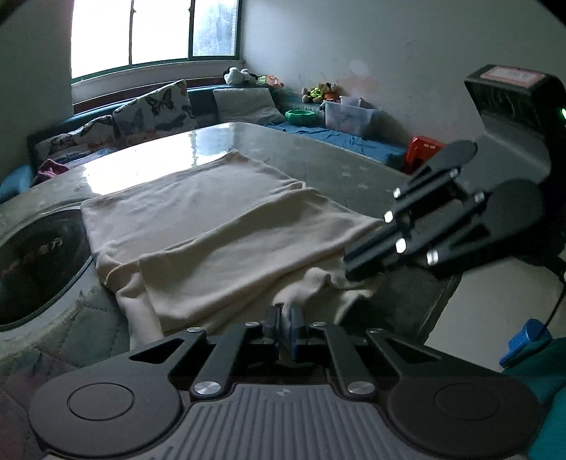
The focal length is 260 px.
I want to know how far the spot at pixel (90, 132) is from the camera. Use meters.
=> approximately 1.18 m
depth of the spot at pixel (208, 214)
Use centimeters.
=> approximately 28 cm
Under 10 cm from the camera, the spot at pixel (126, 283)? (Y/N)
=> N
